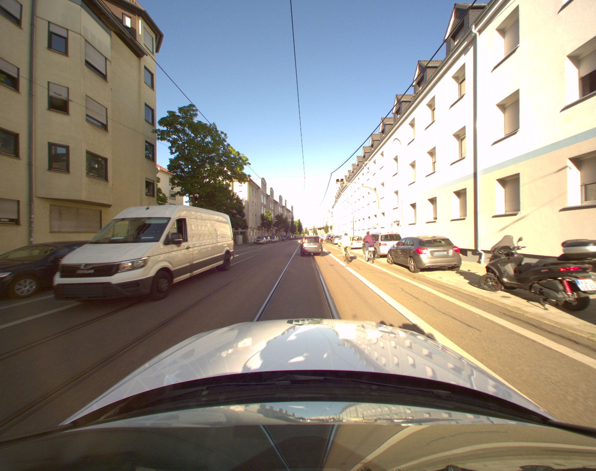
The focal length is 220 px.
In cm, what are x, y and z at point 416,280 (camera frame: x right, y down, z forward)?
(401, 159, 785)

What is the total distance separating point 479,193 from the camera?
1014 cm

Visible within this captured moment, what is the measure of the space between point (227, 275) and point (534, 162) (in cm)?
1180

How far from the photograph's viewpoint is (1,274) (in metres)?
5.84

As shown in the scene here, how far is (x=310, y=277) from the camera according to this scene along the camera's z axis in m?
7.99

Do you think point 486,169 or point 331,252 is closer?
point 486,169

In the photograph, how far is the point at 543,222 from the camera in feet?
24.8

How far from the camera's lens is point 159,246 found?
223 inches

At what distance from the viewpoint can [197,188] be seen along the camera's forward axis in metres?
18.1

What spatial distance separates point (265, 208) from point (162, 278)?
5423cm

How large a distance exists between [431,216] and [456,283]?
9.12m

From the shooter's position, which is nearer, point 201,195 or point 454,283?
point 454,283

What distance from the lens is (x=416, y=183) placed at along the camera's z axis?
16064 mm

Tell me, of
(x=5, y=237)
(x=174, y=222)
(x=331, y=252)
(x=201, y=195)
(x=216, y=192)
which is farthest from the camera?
(x=331, y=252)

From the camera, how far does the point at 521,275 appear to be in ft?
16.8

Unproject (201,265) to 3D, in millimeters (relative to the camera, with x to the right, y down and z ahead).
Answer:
(-3415, 1052, 7580)

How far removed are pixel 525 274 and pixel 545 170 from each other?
196 inches

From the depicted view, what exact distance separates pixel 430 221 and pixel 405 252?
613cm

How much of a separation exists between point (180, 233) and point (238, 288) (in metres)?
2.34

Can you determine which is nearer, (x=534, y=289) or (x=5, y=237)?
(x=534, y=289)

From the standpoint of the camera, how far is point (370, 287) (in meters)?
6.50

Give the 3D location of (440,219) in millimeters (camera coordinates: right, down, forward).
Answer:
(8258, -848, 13295)

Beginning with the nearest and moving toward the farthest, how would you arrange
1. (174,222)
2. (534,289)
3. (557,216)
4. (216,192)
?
(534,289)
(174,222)
(557,216)
(216,192)
